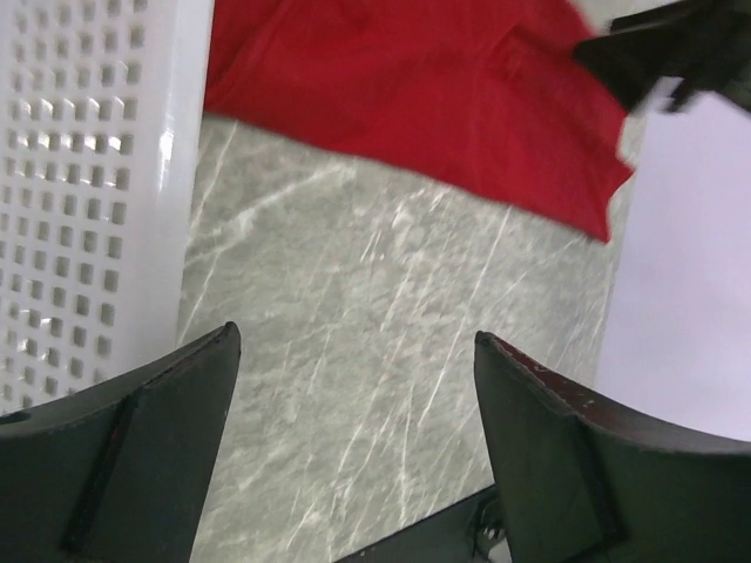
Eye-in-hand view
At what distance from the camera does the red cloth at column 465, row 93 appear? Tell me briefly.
37.5 cm from the camera.
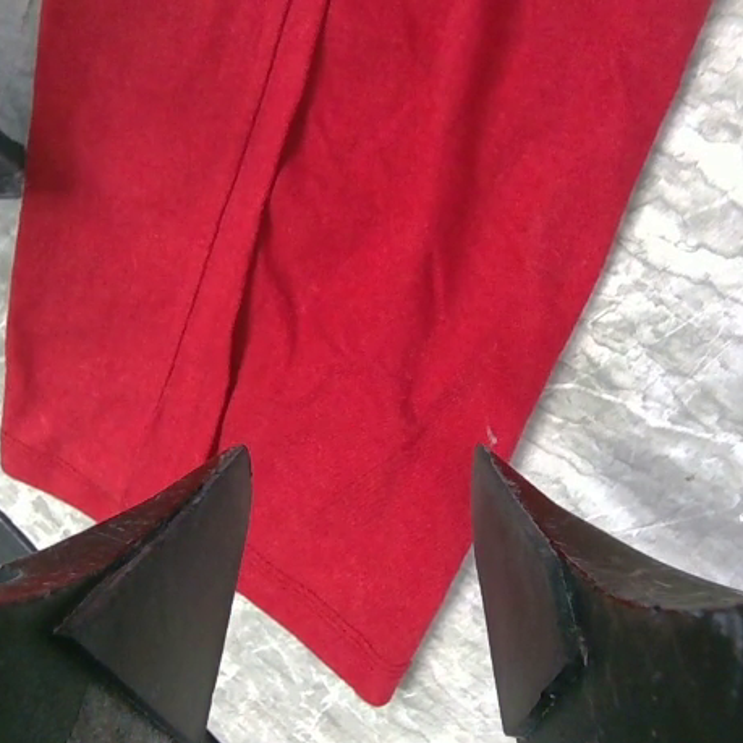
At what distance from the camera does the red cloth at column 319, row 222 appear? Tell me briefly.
22.4 cm from the camera.
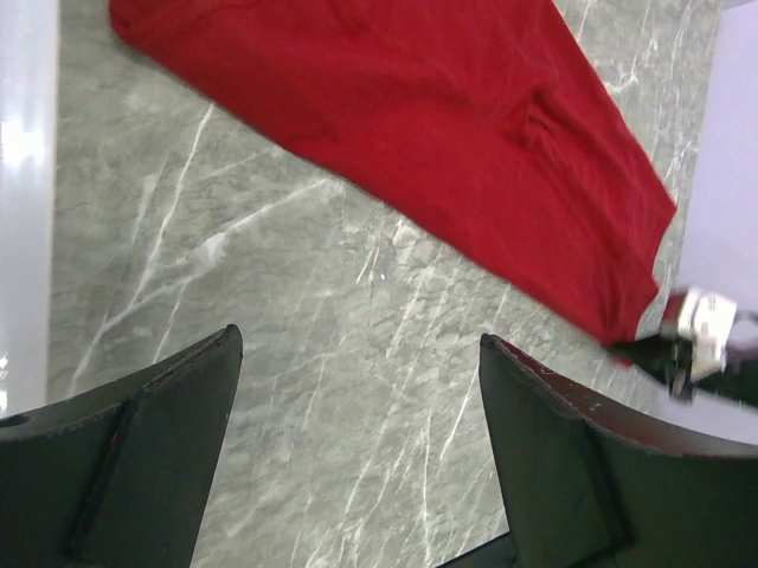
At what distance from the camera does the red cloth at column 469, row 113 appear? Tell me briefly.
34.3 cm from the camera.
